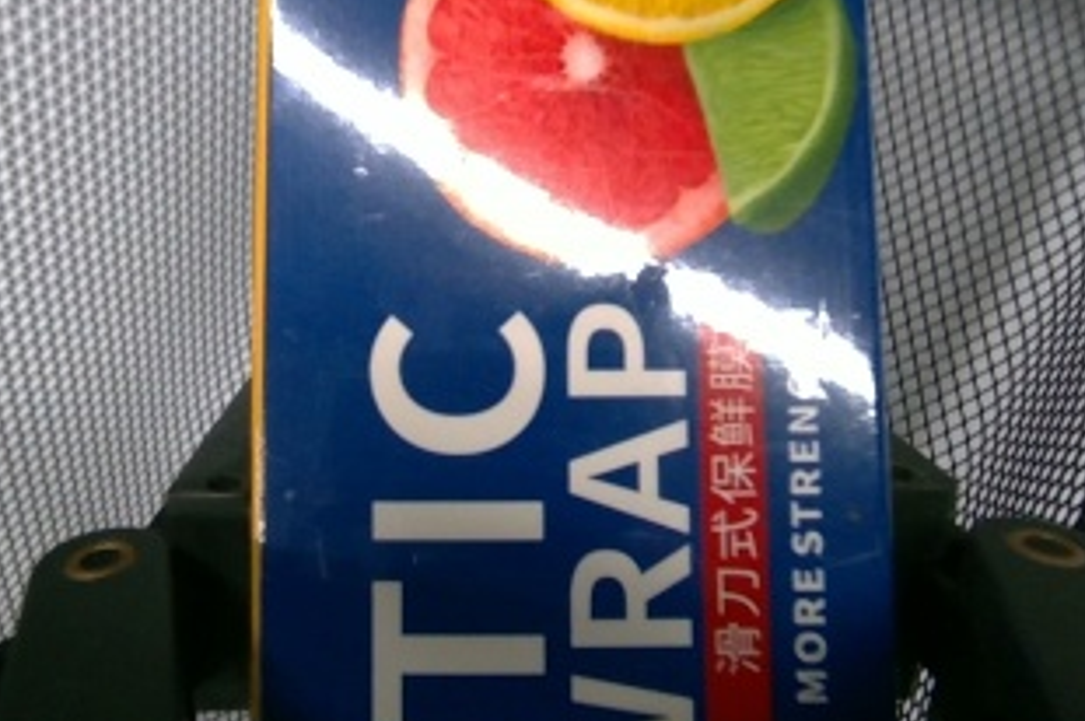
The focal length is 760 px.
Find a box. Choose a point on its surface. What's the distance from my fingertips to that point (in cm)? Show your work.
Where the fingertips would meet: at (520, 411), depth ≈ 11.2 cm
Box: at (572, 484), depth ≈ 5.6 cm
Forward = object depth - fingertip depth = 5.6 - 11.2 = -5.6 cm
Right of the fingertips ≈ -0.1 cm
Down from the fingertips ≈ 0.1 cm
Total distance = √(forward² + right² + down²) = √((-5.6)² + (-0.1)² + 0.1²) = 5.6 cm
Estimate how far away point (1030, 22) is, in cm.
16.6
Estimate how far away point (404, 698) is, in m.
0.06
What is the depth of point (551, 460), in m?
0.06
